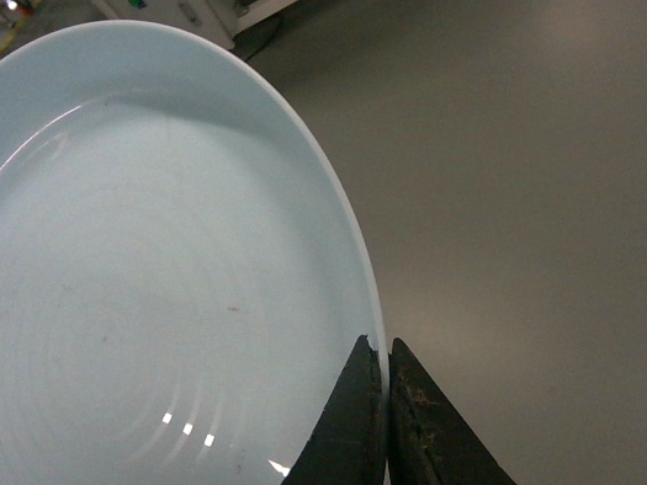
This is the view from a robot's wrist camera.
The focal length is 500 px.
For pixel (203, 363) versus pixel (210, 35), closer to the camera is pixel (203, 363).
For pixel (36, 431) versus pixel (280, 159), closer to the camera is pixel (280, 159).
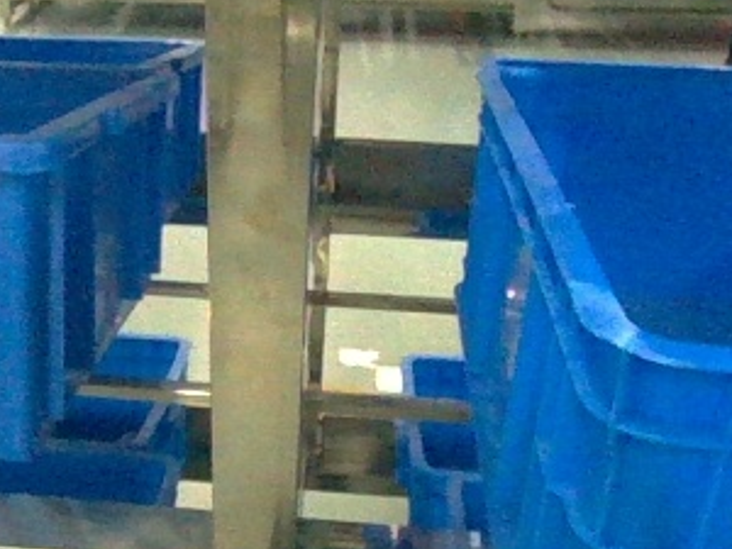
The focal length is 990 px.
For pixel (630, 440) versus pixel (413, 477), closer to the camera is pixel (630, 440).
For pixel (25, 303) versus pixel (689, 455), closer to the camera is pixel (689, 455).
